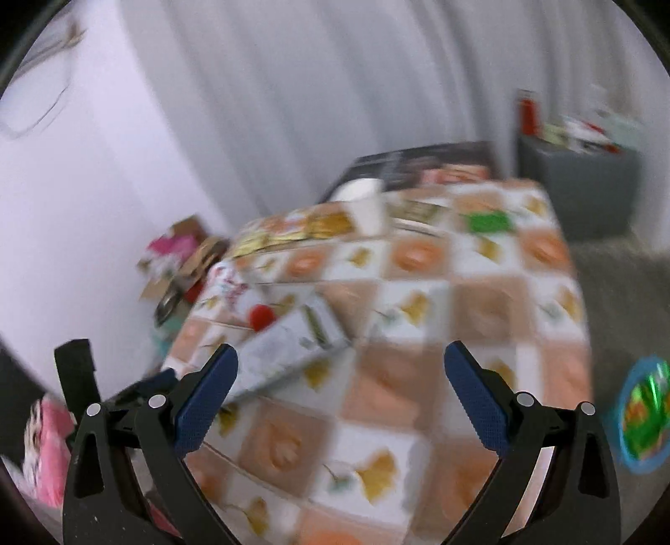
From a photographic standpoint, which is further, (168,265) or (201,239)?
(201,239)

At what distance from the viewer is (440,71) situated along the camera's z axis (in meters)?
0.64

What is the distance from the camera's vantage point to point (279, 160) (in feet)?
3.89

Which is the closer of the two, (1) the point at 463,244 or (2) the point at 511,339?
(2) the point at 511,339

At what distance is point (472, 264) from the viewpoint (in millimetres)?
302

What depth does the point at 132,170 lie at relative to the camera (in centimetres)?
101.9

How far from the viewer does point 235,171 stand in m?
1.24

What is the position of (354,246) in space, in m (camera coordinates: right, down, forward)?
(0.020, -0.047, 0.413)

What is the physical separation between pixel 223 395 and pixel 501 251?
0.35 meters

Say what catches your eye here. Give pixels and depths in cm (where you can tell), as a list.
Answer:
- blue bin (643, 421)
- carton (289, 348): 26.6 cm

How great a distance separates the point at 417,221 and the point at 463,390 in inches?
12.64

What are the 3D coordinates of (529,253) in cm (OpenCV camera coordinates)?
(24.9, -3.0, 27.8)

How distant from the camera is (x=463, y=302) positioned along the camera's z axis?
26.9 centimetres

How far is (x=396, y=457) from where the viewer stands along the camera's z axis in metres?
0.17

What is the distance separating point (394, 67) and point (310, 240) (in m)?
0.85

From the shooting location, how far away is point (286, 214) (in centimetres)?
55.3

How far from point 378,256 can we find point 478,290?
0.513 ft

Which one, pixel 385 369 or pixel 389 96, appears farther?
pixel 389 96
